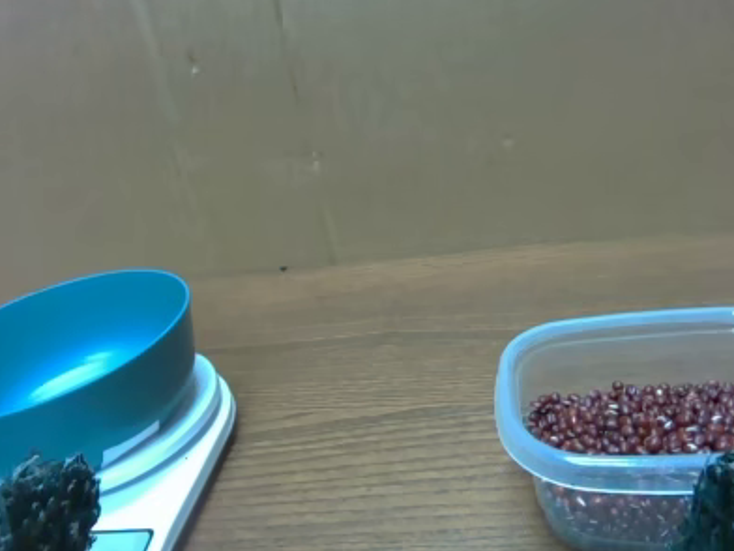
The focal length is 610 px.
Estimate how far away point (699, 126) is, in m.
0.544
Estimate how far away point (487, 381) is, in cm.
42.8
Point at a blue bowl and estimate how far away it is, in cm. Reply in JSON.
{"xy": [58, 373], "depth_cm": 42.9}
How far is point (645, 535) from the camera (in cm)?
26.7
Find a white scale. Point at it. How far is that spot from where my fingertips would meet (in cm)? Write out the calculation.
Where the fingertips would meet: pixel (396, 494), depth ≈ 9.5 cm
White scale: pixel (160, 467), depth ≈ 35.6 cm
Ahead = object depth - fingertip depth = 35.6 - 9.5 = 26.1 cm
Right of the fingertips ≈ -13.9 cm
Down from the fingertips ≈ 8.1 cm
Total distance = sqrt(ahead^2 + right^2 + down^2) = sqrt(26.1^2 + (-13.9)^2 + 8.1^2) = 30.7 cm
